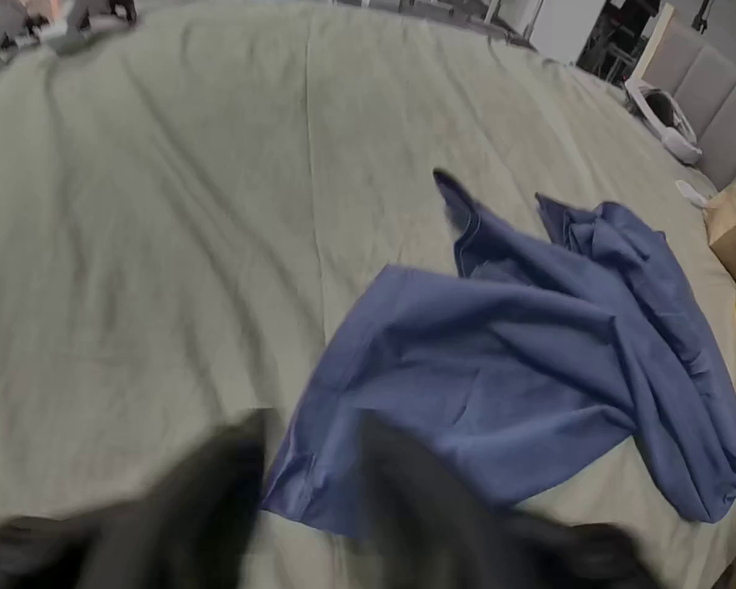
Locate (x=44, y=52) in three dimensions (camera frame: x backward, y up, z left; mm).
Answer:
(-344, 452, 595)

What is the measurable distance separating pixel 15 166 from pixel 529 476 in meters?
0.497

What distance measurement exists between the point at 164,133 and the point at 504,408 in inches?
14.02

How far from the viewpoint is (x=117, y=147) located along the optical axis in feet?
0.810

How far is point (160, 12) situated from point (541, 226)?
2.694 ft

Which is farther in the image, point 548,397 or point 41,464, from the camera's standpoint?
point 548,397

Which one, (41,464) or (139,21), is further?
(139,21)

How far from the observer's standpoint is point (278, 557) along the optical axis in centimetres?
13.8

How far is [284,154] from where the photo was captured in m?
0.285

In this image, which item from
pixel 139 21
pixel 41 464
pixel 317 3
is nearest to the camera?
pixel 41 464

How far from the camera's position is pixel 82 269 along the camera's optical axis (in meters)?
0.183

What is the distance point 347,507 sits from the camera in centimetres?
14.4

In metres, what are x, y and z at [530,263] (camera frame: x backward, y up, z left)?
(-0.253, 0.022, -0.126)

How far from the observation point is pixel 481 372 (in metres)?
0.196

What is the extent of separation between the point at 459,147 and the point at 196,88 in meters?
0.309

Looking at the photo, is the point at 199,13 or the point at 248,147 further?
the point at 199,13

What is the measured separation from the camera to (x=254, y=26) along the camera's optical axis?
464mm

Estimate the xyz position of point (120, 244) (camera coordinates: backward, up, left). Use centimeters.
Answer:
(-20.0, 3.3, 17.1)

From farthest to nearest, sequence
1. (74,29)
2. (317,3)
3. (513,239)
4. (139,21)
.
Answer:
(317,3) → (139,21) → (74,29) → (513,239)

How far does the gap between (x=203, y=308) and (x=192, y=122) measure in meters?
0.214

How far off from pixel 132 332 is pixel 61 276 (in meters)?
0.077

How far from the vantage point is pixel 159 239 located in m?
0.210

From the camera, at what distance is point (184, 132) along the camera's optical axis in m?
0.275
